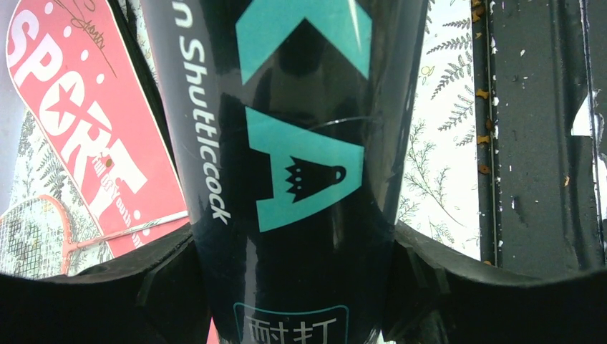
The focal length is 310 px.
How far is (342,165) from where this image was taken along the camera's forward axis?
0.07 meters

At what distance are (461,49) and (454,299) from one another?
0.855ft

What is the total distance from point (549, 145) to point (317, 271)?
0.24 metres

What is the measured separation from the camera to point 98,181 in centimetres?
40.8

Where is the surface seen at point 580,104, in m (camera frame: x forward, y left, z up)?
(0.224, -0.203, 0.052)

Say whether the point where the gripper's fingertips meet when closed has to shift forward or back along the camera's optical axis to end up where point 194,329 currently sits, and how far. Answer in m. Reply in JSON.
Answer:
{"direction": "back", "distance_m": 0.045}

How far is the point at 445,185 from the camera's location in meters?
0.26

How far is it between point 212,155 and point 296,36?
0.03 metres

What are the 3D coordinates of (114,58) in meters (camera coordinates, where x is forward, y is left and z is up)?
(0.432, 0.270, 0.166)

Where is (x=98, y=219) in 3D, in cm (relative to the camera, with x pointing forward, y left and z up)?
(40.7, 27.6, -5.9)

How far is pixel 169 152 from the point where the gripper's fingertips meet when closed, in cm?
27.8

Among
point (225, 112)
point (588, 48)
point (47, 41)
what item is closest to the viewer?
point (225, 112)

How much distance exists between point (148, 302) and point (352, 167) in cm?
5.8

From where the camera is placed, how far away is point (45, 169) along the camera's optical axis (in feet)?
1.61

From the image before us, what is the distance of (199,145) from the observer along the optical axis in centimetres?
6.6

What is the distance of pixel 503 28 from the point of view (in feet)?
0.83

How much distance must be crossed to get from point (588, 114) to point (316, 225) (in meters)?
0.26

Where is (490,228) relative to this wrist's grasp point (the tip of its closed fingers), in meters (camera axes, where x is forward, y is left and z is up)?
(0.090, -0.147, -0.023)

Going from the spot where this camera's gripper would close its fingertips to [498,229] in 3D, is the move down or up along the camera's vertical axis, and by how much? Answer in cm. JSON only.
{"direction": "down", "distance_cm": 2.3}

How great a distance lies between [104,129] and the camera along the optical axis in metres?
0.42

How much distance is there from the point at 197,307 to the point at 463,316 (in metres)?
0.08

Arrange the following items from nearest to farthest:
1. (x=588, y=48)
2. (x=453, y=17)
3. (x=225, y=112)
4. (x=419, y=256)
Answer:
(x=225, y=112)
(x=419, y=256)
(x=588, y=48)
(x=453, y=17)

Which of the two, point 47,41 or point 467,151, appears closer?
point 467,151

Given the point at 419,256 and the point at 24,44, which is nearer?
the point at 419,256

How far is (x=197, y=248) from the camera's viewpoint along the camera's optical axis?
92mm

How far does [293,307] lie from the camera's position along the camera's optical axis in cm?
7.9

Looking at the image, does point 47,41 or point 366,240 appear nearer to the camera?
point 366,240
